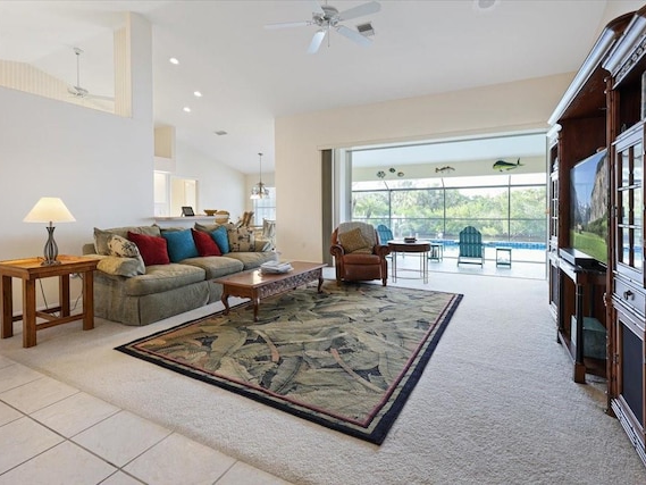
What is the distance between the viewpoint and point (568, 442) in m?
1.65

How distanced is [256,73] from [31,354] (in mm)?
5038

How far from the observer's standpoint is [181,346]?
9.41 ft

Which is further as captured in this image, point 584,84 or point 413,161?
point 413,161

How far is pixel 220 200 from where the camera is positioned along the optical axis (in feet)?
37.9

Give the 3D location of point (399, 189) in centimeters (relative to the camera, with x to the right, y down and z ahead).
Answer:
(218, -152, 976)

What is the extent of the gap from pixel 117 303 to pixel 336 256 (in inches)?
113

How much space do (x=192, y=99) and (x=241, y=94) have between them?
1308 mm

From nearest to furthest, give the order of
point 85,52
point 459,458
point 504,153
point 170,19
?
point 459,458
point 170,19
point 85,52
point 504,153

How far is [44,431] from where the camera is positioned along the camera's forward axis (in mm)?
1829

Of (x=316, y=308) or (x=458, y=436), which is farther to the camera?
(x=316, y=308)

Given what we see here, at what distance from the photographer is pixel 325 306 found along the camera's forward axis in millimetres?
4059

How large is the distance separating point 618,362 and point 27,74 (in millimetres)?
9719

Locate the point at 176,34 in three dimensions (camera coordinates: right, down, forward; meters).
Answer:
(-2.20, -3.12, 5.21)

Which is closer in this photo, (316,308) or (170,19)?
(316,308)

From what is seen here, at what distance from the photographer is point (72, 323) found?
11.8 ft

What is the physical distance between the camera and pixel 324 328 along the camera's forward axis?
328 cm

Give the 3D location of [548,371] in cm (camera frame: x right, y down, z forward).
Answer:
(158, 90, 237)

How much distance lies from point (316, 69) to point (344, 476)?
18.5 feet

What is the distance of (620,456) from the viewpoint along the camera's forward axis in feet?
5.08

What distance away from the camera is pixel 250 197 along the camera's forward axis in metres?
12.5

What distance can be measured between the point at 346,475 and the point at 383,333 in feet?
5.76

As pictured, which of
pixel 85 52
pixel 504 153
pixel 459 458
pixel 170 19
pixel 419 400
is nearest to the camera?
pixel 459 458
